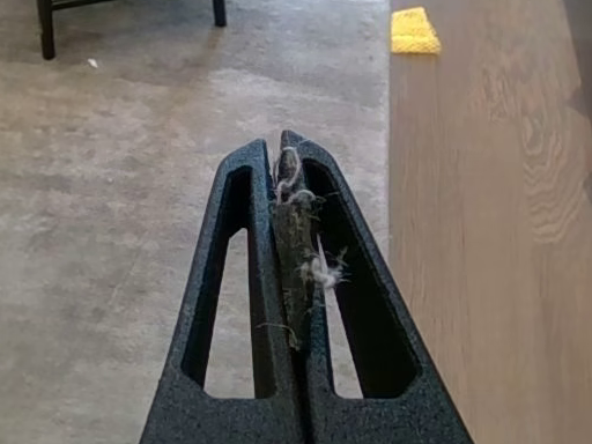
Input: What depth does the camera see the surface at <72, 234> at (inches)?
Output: 52.5 in
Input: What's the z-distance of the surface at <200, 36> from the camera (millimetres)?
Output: 1680 mm
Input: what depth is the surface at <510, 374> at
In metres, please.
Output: 1.282 m
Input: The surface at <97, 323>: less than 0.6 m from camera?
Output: No
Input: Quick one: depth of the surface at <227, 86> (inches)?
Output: 63.0 in
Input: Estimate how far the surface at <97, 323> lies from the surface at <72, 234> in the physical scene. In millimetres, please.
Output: 191 mm
